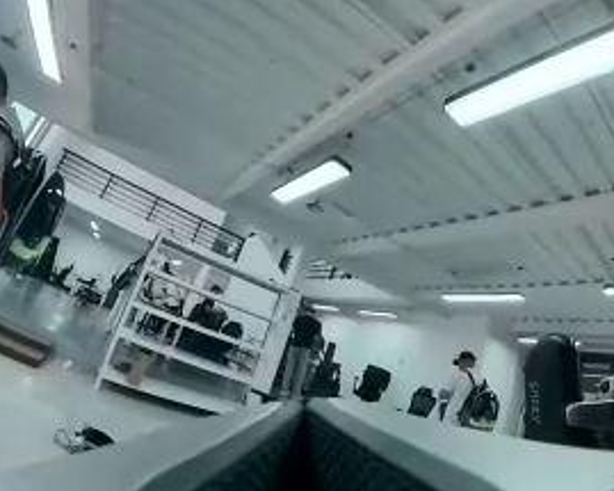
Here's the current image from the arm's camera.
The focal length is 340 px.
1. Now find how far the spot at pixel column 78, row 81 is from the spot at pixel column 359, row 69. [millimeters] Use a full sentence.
As the crow flies, the spot at pixel column 359, row 69 to the spot at pixel column 78, row 81 is 2912 millimeters.
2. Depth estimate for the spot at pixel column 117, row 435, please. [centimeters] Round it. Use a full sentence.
The depth of the spot at pixel column 117, row 435 is 241 centimeters.
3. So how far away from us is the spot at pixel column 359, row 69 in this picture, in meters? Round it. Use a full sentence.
From the lens, the spot at pixel column 359, row 69 is about 2.08 meters away.
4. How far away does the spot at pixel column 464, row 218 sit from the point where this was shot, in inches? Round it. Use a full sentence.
Looking through the camera, the spot at pixel column 464, row 218 is about 137 inches away.
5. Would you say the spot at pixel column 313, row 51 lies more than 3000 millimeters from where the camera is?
no
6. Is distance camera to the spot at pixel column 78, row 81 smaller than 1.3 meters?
no
